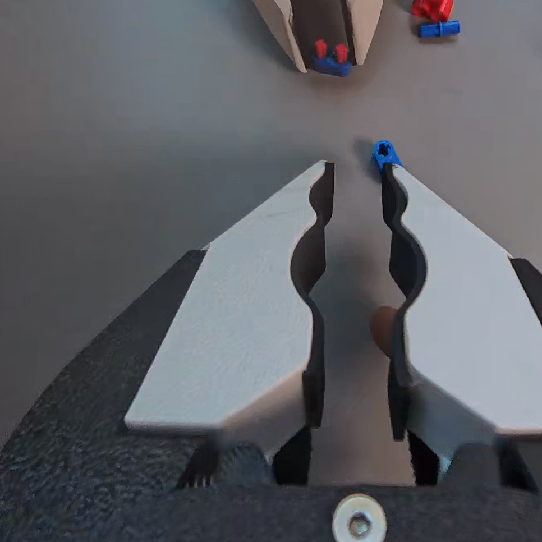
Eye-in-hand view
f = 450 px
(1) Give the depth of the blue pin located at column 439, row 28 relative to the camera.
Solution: 0.154 m or so.
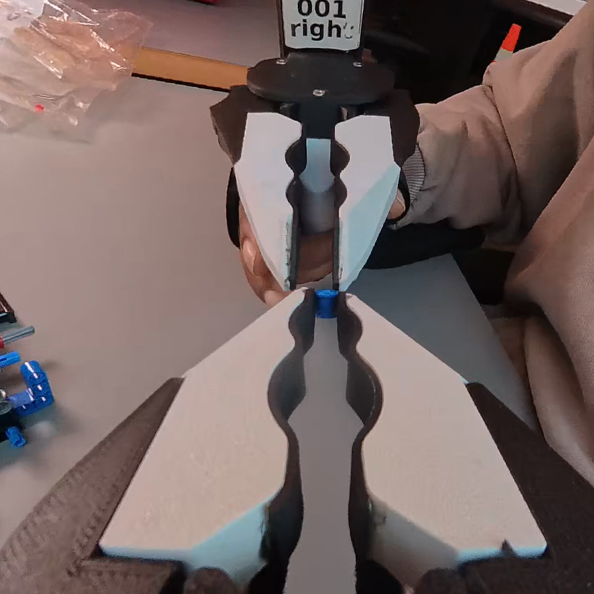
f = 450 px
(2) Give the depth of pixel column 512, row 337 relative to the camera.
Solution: 0.321 m or so.
